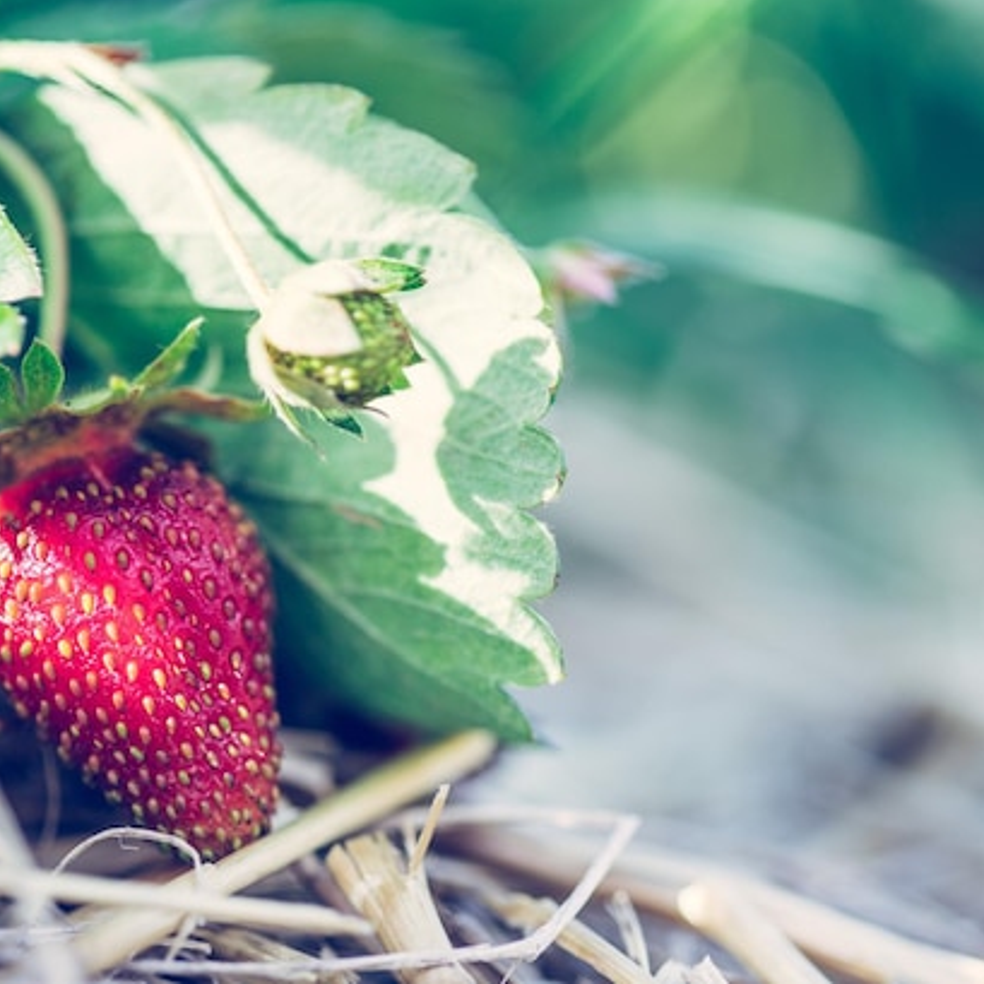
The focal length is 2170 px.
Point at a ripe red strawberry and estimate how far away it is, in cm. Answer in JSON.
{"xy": [135, 633], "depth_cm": 17.6}
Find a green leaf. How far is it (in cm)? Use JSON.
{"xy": [400, 467], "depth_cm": 18.5}
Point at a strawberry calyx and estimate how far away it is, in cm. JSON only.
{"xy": [63, 424], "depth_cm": 17.8}
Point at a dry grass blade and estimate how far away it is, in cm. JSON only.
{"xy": [83, 891], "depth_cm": 16.2}
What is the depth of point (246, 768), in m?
0.18
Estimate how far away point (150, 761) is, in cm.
17.6
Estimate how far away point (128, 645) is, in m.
0.17
